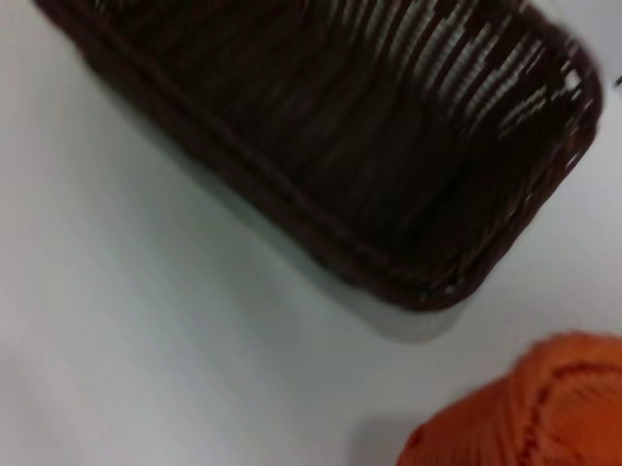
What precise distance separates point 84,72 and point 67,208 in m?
0.091

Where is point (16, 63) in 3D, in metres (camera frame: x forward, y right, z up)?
(0.351, -0.178, 0.101)

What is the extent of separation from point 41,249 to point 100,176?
0.172 ft

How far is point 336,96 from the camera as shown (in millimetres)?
387

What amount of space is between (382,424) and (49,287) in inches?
7.46

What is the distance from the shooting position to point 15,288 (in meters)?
0.301

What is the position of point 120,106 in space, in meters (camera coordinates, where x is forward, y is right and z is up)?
(0.356, -0.119, 0.077)

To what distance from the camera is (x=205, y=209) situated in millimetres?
343

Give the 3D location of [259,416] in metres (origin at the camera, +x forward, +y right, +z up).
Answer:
(0.306, -0.030, -0.094)

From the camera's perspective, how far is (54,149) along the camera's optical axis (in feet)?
1.100

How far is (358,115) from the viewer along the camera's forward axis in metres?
0.384

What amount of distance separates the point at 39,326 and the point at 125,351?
0.144ft

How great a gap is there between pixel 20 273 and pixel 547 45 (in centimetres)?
31.3

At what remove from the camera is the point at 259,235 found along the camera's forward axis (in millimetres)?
345

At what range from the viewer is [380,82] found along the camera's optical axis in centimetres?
39.9

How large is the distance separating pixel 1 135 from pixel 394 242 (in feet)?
0.759

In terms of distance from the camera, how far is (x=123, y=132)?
0.350 m

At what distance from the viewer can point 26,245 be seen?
0.311 meters
